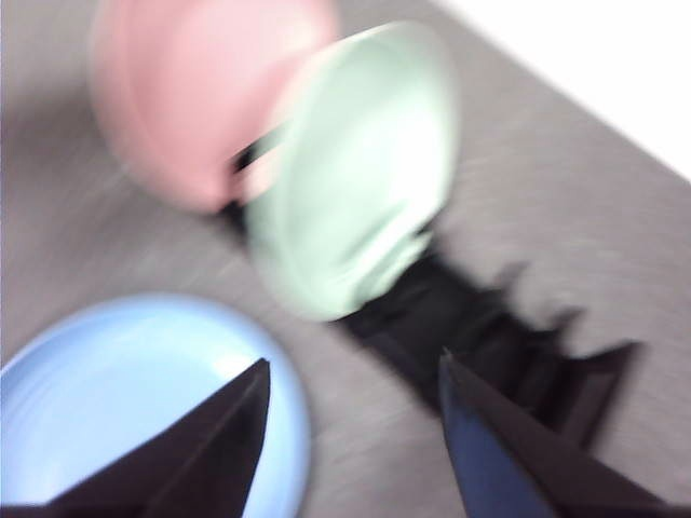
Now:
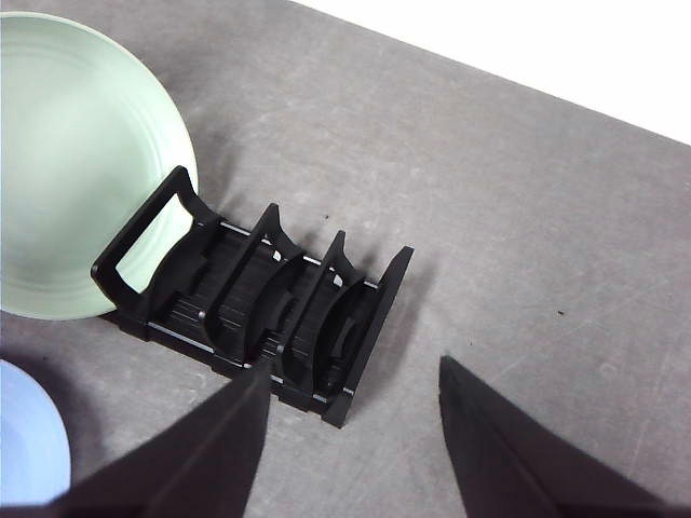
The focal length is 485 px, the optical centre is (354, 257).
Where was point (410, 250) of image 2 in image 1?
[642, 346]
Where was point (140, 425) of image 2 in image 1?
[352, 429]
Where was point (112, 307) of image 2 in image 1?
[357, 312]
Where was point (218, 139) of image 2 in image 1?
hidden
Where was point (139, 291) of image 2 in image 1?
[375, 303]
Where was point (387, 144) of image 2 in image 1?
[584, 220]
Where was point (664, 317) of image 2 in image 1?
out of view
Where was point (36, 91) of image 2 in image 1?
[362, 102]
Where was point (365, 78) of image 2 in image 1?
[569, 148]
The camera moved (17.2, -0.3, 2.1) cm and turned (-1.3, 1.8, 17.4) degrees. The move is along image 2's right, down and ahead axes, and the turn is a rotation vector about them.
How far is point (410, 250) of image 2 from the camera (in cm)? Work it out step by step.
Same point in image 1: (642, 346)
Lens distortion: small
Corrected for the turn = (642, 346) rotated by (1.3, -1.8, -17.4) degrees = (633, 247)
Parallax in x = 633 - 410 = 223 px
Pixels from centre = 633 - 354 = 279 px
Depth = (focal length · move right - pixels from centre · move ahead) / parallax = (485 · 17.2 - 279 · 2.1) / 223 = (8342 - 585.9) / 223 = 7756.1 / 223 = 34.8 cm
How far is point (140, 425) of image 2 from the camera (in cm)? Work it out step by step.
Same point in image 1: (352, 429)
Lens distortion: small
Corrected for the turn = (352, 429) rotated by (1.3, -1.8, -17.4) degrees = (387, 412)
Parallax in x = 387 - 140 = 247 px
Pixels from centre = 387 - 354 = 33 px
Depth = (focal length · move right - pixels from centre · move ahead) / parallax = (485 · 17.2 - 33 · 2.1) / 247 = (8342 - 69.3) / 247 = 8272.7 / 247 = 33.5 cm
